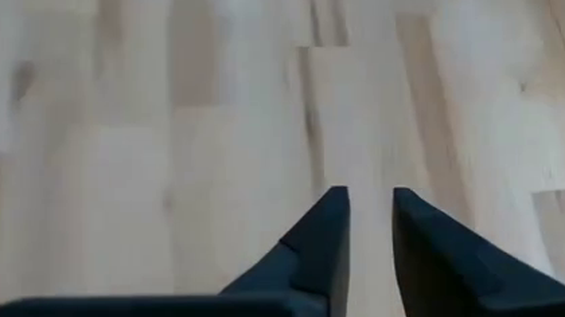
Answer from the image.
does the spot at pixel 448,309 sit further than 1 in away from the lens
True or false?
true
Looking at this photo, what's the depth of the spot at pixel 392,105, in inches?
12.6 in
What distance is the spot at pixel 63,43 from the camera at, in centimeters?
28.8 cm
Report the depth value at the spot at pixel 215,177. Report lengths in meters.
0.281 m
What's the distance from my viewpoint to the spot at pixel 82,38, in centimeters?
29.1 cm
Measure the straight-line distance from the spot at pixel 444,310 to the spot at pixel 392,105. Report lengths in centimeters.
26.6 cm
